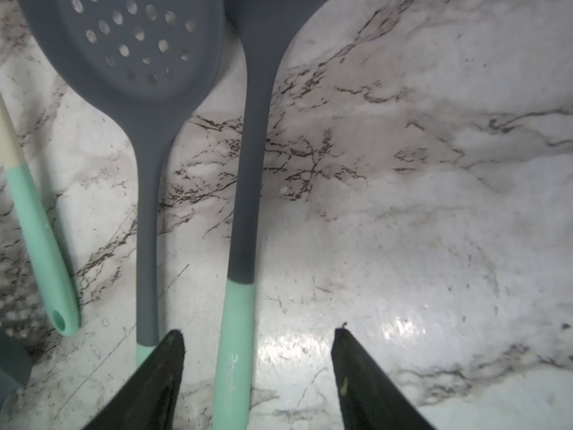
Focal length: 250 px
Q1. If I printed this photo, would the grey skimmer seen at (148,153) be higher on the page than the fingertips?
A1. yes

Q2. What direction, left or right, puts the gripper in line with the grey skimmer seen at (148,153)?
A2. left

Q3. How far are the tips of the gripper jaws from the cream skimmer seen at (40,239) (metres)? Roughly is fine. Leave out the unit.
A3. 0.16

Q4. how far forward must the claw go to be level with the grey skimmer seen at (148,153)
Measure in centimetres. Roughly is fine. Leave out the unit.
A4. 7

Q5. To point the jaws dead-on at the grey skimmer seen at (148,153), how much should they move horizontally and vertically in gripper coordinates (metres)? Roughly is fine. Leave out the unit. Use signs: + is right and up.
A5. -0.06, 0.05

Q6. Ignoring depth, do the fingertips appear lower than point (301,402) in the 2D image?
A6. no

